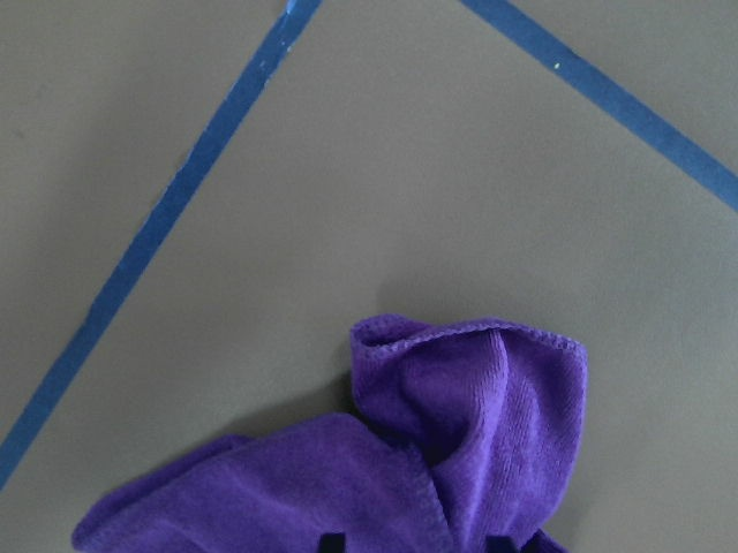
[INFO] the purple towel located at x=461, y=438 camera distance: 0.176 m.
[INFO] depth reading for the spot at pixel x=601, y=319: 0.208 m.
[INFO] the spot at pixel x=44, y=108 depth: 0.201 m.
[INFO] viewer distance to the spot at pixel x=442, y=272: 0.207 m.
